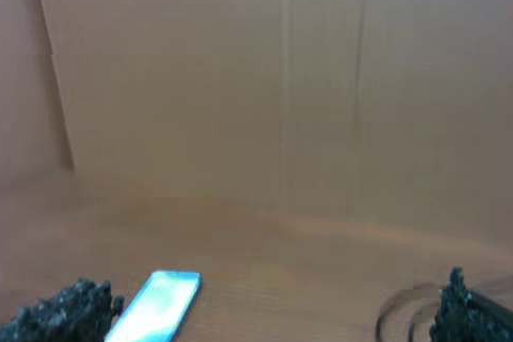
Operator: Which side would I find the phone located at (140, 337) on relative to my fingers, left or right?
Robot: left
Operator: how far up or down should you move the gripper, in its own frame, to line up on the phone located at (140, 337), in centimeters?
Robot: down by 25 cm
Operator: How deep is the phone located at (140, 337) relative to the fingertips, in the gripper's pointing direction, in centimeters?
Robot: about 20 cm
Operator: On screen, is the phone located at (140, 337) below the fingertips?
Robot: yes
